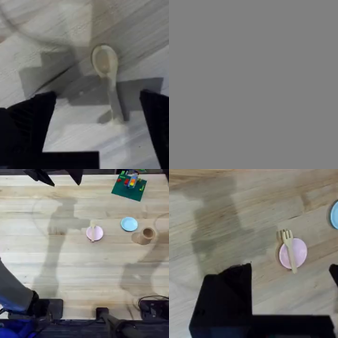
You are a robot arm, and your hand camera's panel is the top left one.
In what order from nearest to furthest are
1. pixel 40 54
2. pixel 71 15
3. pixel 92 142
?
pixel 71 15
pixel 40 54
pixel 92 142

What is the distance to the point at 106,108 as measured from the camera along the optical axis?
0.710 feet

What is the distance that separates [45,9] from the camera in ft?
0.529

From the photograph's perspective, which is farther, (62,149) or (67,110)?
(62,149)

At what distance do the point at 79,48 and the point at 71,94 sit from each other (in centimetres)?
5.5

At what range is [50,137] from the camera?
9.54 inches

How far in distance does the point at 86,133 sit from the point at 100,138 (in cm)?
2.0

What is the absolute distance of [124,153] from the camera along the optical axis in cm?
25.7

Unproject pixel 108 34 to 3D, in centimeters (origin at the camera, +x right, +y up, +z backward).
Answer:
(2.3, 4.6, -17.1)

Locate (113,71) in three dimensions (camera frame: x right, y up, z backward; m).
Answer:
(0.029, 0.014, -0.185)

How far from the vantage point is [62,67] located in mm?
190

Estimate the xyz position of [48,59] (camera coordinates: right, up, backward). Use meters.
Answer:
(-0.035, 0.024, -0.186)

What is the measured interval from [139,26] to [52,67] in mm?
93

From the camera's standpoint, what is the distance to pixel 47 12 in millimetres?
163

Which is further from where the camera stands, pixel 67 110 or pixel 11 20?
pixel 67 110

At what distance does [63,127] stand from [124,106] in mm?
80

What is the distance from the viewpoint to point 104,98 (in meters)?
0.209

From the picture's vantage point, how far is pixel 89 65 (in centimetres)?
18.9

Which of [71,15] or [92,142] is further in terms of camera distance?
[92,142]

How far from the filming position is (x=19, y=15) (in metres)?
0.165

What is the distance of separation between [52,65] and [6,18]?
2.28 inches

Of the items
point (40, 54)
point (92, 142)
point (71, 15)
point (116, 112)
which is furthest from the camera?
point (92, 142)

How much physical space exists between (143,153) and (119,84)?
122 millimetres
